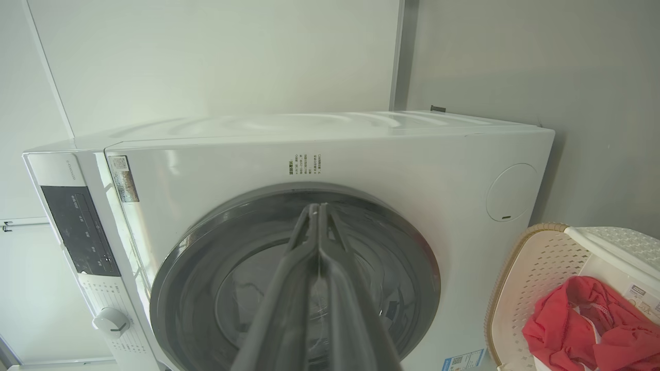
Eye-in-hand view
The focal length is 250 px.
- nearer the camera, the point at (112, 158) or the point at (267, 68): the point at (112, 158)
- the point at (210, 201) z-depth: 37.1 centimeters
- nearest to cam (the point at (524, 125)|the point at (441, 317)): the point at (524, 125)
- the point at (525, 64) distance from viewpoint: 48.5 centimeters
- the point at (397, 198) distance from lens: 40.9 centimeters
- straight-line distance the point at (210, 201) to the point at (525, 64): 63.6 centimeters
- the point at (524, 125) ↔ the point at (441, 317) distance: 41.1 centimeters
- true distance the point at (112, 158) to the point at (267, 68): 58.6 centimeters
